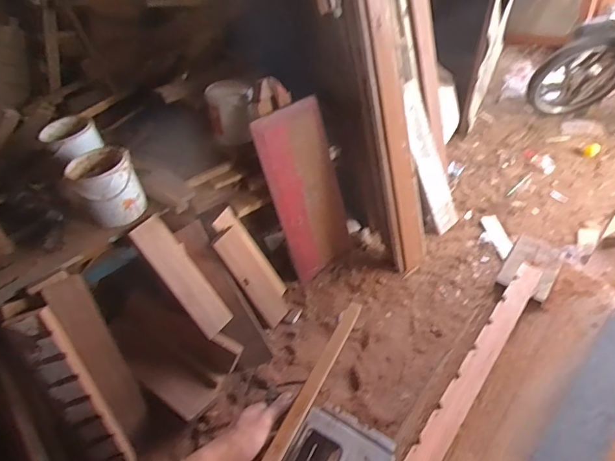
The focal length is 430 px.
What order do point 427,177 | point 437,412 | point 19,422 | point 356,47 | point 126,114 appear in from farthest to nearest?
1. point 427,177
2. point 126,114
3. point 356,47
4. point 19,422
5. point 437,412

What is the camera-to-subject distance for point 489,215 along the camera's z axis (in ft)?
7.05

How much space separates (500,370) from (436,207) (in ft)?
3.94

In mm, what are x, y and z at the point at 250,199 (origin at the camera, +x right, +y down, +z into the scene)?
(-228, -123, 1728)

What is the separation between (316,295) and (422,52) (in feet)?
3.85

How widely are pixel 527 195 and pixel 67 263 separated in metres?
2.15

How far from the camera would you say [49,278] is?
50.83 inches

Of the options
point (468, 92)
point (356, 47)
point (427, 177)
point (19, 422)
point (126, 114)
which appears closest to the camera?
point (19, 422)

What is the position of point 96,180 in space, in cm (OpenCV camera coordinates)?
(-63.3, -15.1, 129.3)

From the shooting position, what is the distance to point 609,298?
3.502ft

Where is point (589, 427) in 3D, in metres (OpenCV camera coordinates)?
(0.533, 0.372, 0.818)

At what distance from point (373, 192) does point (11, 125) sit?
1.42m

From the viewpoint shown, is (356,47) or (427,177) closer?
(356,47)

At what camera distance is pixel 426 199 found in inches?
78.42

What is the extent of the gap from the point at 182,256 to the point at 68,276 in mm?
348

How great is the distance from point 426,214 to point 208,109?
1086 millimetres

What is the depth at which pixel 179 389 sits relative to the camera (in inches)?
57.79

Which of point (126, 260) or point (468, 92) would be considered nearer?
point (126, 260)

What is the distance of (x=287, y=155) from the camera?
1659mm

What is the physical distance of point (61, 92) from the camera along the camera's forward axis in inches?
70.00

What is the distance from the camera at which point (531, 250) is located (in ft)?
3.81

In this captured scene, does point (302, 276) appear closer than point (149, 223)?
No

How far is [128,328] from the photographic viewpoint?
4.807 feet
